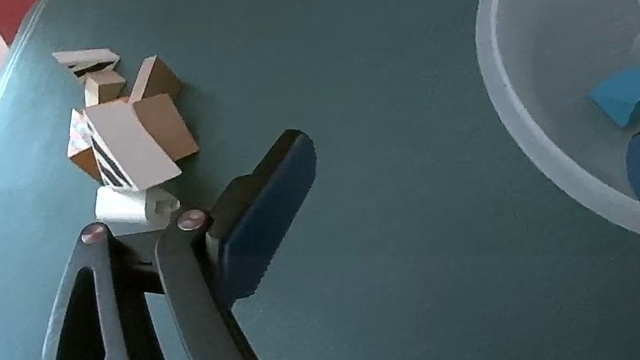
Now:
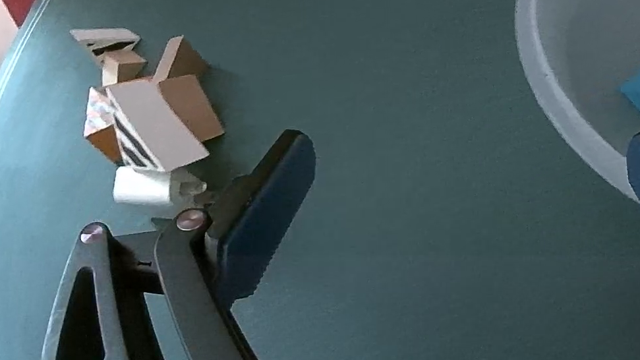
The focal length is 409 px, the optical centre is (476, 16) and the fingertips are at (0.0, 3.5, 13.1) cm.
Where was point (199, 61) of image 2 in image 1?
[173, 80]
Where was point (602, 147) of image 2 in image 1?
[562, 159]
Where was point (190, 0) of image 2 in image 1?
[167, 18]
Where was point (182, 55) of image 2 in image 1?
[156, 74]
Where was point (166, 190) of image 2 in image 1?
[142, 209]
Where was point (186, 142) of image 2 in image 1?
[159, 161]
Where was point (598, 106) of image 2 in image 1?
[565, 114]
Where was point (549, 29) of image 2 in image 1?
[512, 35]
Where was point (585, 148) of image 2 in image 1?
[546, 160]
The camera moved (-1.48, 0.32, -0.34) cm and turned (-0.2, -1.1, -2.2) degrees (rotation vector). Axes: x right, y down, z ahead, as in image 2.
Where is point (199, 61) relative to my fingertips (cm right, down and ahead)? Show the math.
In image 1: (173, 80)
Lens distortion: too large to triangulate
Estimated depth ≈ 20.6 cm
Right of the camera ≈ -16.8 cm
Down from the camera ≈ 2.8 cm
From the fingertips = (right, down, depth) - fingertips = (-16.8, 2.8, 20.6) - (0.0, 3.5, 13.1) = (-16.8, -0.7, 7.5) cm
Between the fingers? no
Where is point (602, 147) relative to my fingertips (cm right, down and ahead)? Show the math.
In image 1: (562, 159)
Lens distortion: too large to triangulate
Estimated depth ≈ 14.0 cm
Right of the camera ≈ 4.6 cm
Down from the camera ≈ 4.8 cm
From the fingertips = (right, down, depth) - fingertips = (4.6, 4.8, 14.0) - (0.0, 3.5, 13.1) = (4.6, 1.3, 0.9) cm
Between the fingers? maybe
